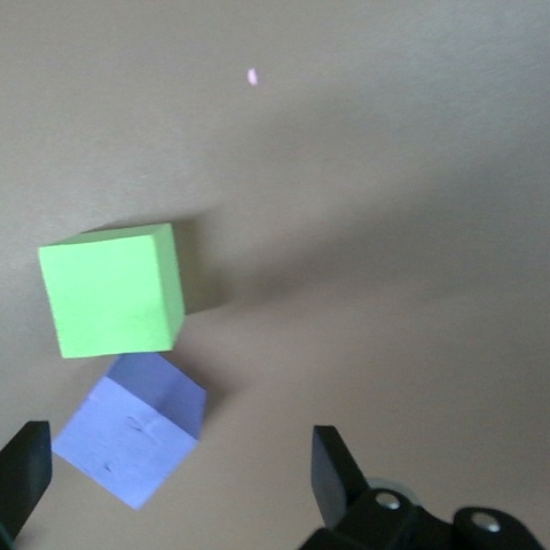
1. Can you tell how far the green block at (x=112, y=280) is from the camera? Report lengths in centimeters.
about 22.2 cm
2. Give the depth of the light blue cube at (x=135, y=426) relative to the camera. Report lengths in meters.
about 0.239 m
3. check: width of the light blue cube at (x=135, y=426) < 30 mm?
nope
